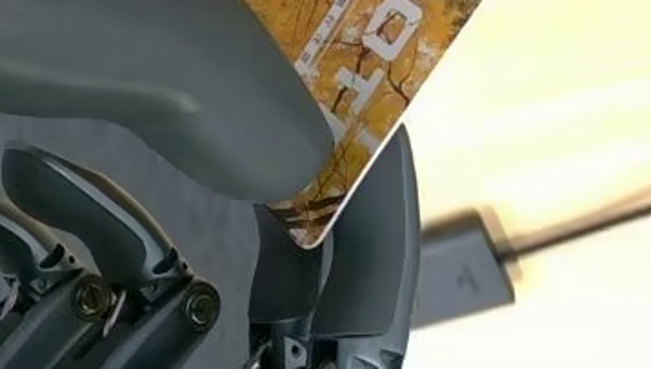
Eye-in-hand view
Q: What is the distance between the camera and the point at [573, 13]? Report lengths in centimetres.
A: The camera is 29.9cm from the point at [573, 13].
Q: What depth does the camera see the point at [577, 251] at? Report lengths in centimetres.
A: 36.1cm.
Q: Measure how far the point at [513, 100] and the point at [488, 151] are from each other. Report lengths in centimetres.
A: Best guess: 2.6cm.
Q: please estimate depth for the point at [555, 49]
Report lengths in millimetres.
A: 308mm from the camera.
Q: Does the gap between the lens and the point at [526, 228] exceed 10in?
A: Yes.
